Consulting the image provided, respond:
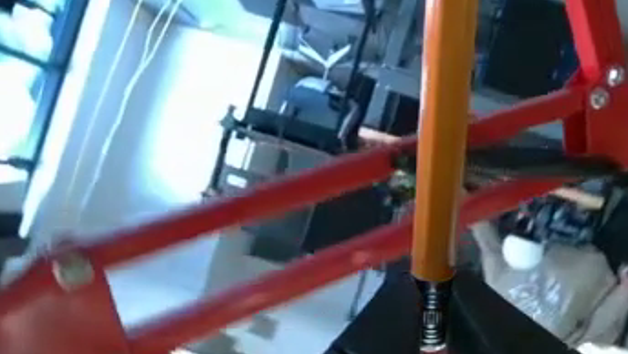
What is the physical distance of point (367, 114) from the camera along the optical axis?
3207 mm

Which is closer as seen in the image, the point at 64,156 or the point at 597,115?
the point at 597,115

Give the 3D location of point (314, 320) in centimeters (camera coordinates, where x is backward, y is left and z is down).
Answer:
(-467.0, -1.6, 113.7)

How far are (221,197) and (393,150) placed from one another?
0.063 m

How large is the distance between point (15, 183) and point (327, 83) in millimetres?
2771

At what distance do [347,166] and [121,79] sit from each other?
4.868 m

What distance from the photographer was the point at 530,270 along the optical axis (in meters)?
2.912

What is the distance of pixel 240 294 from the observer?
0.638ft

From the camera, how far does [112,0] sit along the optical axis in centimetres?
478.5

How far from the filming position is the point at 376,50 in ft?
11.325

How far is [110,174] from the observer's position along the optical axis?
15.668 ft

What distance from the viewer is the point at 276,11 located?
3.616 metres

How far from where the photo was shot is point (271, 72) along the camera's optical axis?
374.3cm

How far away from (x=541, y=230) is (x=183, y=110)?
2.838 meters

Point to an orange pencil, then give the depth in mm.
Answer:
[444,64], 84 mm

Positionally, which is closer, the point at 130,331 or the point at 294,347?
the point at 130,331

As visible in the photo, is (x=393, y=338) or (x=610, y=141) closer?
(x=393, y=338)

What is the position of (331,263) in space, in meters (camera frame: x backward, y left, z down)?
(-0.204, -0.006, 0.030)
